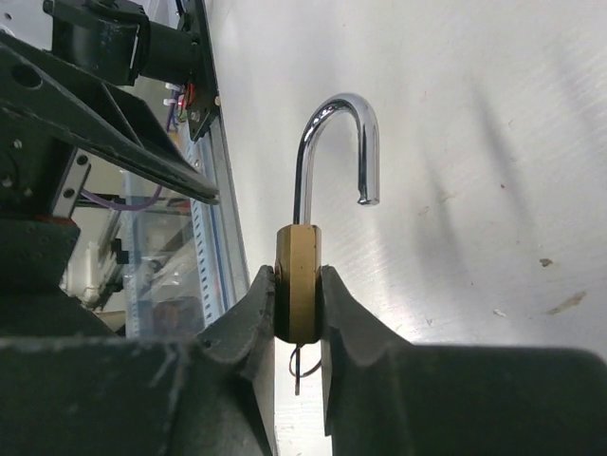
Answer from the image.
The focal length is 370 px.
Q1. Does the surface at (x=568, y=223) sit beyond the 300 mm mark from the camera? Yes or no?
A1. no

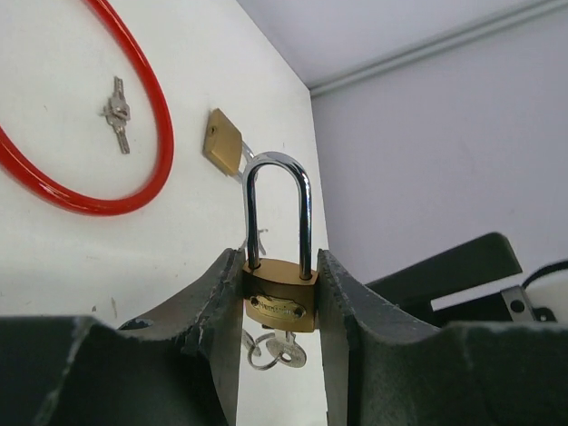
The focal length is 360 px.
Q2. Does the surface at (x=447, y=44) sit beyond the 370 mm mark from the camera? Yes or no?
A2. yes

